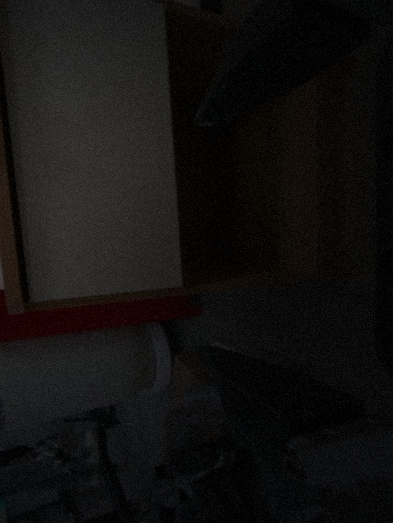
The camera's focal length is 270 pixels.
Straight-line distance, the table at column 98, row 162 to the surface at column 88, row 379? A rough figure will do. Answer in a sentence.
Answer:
From the table at column 98, row 162 to the surface at column 88, row 379 it is 83cm.
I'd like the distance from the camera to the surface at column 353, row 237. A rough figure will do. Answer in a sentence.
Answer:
Looking through the camera, the surface at column 353, row 237 is about 51cm away.
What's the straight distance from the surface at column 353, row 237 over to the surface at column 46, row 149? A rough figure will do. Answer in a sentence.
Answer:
From the surface at column 353, row 237 to the surface at column 46, row 149 it is 42cm.
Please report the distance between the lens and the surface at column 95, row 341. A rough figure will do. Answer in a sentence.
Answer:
In this image, the depth of the surface at column 95, row 341 is roughly 96cm.
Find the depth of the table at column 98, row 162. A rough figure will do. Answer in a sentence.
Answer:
The table at column 98, row 162 sits 32cm from the camera.
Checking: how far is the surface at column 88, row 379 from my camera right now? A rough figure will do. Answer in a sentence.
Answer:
The surface at column 88, row 379 lies at roughly 93cm from the camera.
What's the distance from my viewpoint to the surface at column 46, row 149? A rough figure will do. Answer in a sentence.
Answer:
The surface at column 46, row 149 has a depth from the camera of 30cm.
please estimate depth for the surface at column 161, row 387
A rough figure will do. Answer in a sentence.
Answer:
The estimated depth of the surface at column 161, row 387 from the camera is 107cm.
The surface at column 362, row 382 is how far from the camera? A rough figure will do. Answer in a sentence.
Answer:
The distance from the camera to the surface at column 362, row 382 is 53cm.
